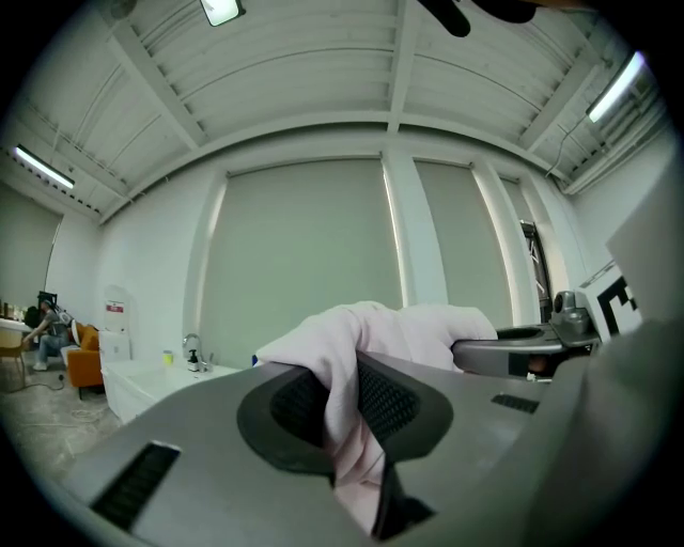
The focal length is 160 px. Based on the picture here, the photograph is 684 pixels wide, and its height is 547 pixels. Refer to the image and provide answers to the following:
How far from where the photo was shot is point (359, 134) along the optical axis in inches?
46.07

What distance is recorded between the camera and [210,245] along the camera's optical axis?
119.2 centimetres

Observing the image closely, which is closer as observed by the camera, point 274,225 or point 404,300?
point 404,300

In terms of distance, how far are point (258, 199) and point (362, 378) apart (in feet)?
5.165

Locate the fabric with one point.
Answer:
(344,368)

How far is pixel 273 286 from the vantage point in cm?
108.4

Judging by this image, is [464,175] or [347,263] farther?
[464,175]

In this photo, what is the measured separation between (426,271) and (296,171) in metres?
1.380

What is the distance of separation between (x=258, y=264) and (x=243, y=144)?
1.322 m

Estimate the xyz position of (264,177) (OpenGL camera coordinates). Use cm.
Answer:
(-72.9, 91.8, -132.6)

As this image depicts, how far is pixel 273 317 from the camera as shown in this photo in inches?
40.72

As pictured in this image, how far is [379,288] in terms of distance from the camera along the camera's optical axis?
3.441 feet

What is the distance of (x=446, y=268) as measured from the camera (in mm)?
1062

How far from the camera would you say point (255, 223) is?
121.0cm

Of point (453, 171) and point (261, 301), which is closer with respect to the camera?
point (261, 301)

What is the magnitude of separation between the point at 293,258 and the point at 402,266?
0.763m

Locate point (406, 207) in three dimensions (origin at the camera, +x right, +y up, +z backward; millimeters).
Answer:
(457, 463, -1038)

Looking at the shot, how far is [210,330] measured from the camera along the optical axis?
3.372 ft
